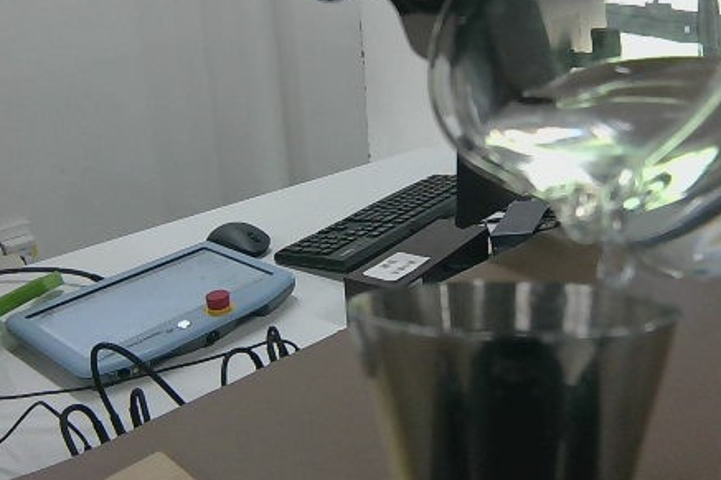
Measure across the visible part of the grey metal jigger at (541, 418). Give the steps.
True size ≈ 4.0 cm
Edges: (383, 418), (650, 418)
Size in the image = 650 - 383 = 267 px
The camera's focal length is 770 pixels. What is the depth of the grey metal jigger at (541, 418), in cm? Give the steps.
Distance = focal length · true size / size in the image = 770 · 4.0 / 267 = 11.5 cm
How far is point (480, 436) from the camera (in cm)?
10.6
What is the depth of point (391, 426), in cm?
10.6
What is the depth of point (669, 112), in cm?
13.3
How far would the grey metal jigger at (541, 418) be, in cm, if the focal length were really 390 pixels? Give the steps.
Distance = focal length · true size / size in the image = 390 · 4.0 / 267 = 5.8 cm
